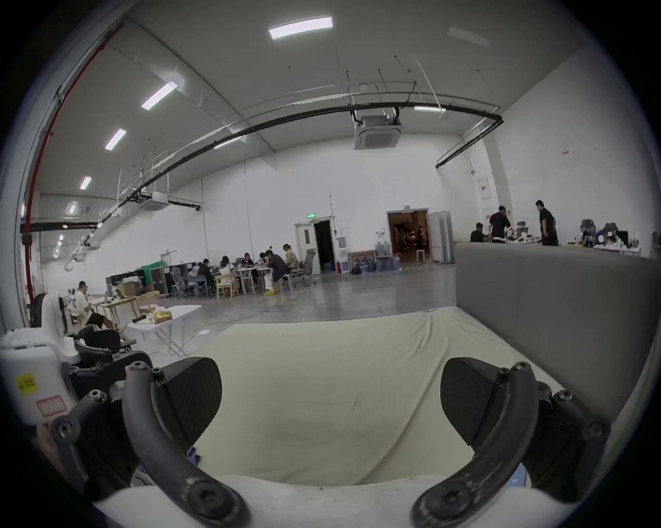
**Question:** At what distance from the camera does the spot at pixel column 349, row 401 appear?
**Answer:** 648 millimeters

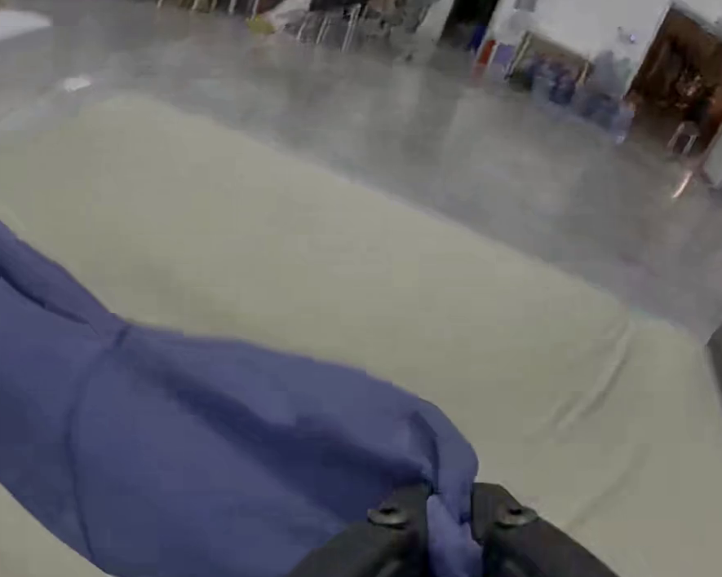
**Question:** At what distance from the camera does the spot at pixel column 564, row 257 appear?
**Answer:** 2370 millimeters

